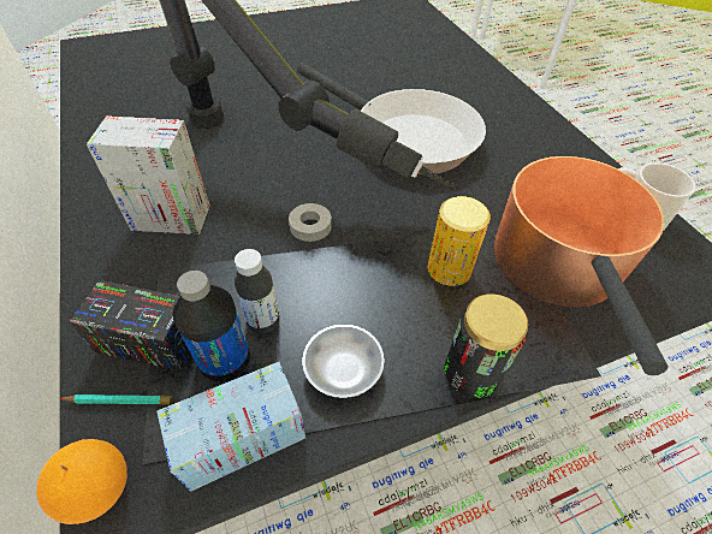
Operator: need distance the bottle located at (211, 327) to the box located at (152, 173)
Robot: approx. 281 mm
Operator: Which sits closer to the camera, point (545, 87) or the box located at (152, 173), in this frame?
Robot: the box located at (152, 173)
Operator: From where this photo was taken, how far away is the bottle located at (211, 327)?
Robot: approx. 488 mm
